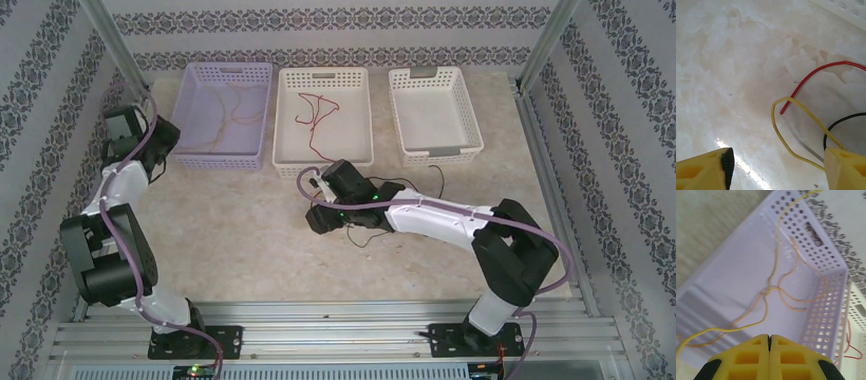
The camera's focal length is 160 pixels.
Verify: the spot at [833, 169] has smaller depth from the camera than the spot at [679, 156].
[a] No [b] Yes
[b]
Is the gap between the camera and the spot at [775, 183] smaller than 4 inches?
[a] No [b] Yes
[a]
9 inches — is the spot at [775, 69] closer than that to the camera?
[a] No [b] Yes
[b]
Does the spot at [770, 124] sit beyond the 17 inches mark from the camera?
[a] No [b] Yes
[a]
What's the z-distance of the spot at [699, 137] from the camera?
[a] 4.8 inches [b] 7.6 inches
[b]
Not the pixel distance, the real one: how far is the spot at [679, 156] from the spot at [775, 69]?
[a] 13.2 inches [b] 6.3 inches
[b]
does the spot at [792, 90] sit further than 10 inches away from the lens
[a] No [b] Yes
[a]
